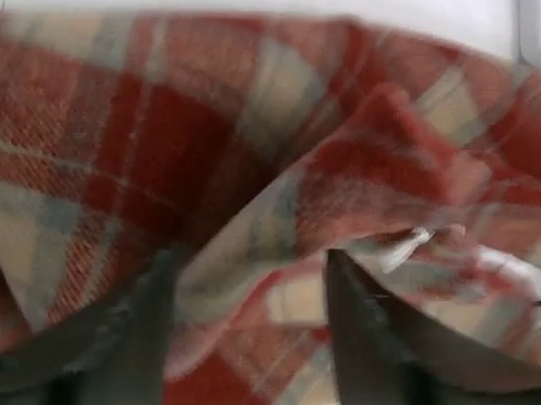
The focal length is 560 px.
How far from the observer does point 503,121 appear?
0.305 m

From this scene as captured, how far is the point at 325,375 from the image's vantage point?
0.845ft

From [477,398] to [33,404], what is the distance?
0.043 m

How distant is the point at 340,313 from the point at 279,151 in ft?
0.416

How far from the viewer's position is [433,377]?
68 mm

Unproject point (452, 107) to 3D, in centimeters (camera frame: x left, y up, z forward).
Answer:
(-9.6, 5.1, 29.4)

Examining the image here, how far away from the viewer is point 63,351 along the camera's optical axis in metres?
0.080

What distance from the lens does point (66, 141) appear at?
0.201 meters

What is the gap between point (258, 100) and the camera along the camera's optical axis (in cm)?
24.0

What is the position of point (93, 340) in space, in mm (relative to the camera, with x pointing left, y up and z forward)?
(27, -21, 85)

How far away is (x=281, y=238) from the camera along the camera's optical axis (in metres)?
0.183

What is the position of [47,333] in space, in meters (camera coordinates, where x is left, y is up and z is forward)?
(0.036, -0.021, 0.088)

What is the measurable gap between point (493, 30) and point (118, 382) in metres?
0.361

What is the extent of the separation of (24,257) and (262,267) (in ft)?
0.278

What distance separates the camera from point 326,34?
0.270m

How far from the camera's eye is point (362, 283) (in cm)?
11.6
